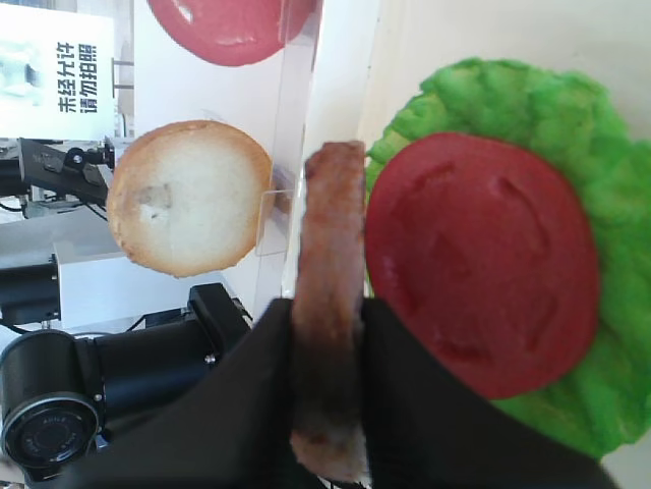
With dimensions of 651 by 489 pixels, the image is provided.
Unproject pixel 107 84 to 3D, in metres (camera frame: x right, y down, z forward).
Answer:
(-1.204, -0.784, 2.727)

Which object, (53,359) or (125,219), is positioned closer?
(125,219)

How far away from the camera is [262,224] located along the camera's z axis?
28.8 cm

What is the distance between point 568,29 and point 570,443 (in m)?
0.118

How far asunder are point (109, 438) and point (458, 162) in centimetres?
38.5

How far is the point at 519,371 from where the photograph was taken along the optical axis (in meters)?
0.139

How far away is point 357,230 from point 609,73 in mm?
92

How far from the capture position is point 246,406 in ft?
0.238

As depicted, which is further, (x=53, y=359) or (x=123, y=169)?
(x=53, y=359)

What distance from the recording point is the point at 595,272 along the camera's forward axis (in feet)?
0.405

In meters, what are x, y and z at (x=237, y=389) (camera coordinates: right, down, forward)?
(-0.014, 0.025, 0.078)

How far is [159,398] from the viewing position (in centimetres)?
40.7

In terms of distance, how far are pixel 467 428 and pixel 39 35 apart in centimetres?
300.1

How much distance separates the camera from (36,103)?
261.9 centimetres

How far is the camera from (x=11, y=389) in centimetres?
37.6

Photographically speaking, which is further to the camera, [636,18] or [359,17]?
[359,17]

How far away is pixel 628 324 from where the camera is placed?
12.0 centimetres

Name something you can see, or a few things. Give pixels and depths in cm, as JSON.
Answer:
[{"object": "brown meat patty", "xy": [331, 234], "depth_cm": 10.0}, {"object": "red tomato slice", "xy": [483, 265], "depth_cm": 14.6}]
